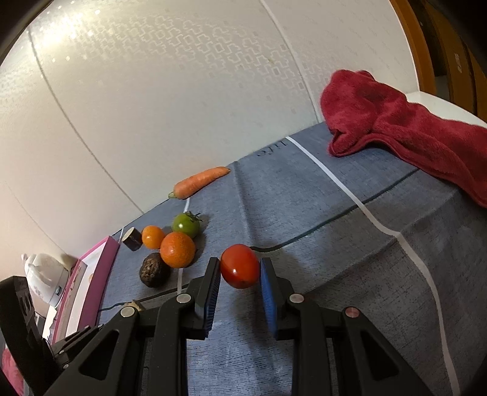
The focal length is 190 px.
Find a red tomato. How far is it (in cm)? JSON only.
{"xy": [239, 263], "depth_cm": 11.1}
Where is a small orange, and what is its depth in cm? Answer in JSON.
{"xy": [178, 249], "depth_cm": 17.7}
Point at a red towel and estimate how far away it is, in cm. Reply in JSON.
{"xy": [362, 110], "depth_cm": 18.1}
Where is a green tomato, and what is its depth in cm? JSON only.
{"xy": [186, 223], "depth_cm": 20.4}
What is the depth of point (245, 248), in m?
0.12
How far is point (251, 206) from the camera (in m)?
0.21
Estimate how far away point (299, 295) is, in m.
0.08
